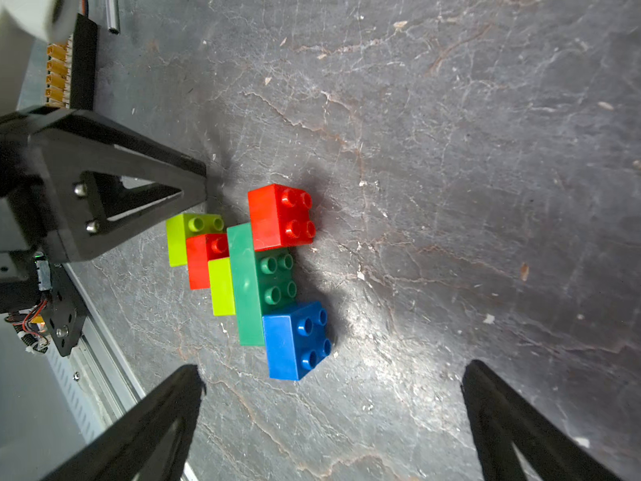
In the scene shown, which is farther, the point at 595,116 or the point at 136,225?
the point at 136,225

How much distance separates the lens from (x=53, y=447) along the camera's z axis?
36.6 cm

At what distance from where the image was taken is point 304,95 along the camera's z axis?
0.552 ft

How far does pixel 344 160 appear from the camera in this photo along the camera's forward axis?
0.511 feet

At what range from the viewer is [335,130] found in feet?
0.519

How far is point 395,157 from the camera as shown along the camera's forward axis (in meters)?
0.141

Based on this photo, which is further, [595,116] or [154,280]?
[154,280]

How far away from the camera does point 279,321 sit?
141mm

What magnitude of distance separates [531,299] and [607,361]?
0.032m

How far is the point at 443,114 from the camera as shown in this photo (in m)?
0.129

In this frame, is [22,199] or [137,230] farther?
[137,230]

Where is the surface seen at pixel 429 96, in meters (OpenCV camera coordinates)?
(0.055, -0.067, 0.132)

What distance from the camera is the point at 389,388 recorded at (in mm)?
146

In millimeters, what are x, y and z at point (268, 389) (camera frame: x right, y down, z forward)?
(-35, 94, 188)

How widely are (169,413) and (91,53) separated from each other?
14.96 inches

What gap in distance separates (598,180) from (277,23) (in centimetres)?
19.4

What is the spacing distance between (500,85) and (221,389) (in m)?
0.249

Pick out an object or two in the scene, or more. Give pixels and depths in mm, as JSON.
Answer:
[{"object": "tabletop", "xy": [491, 167], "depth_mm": 120}]
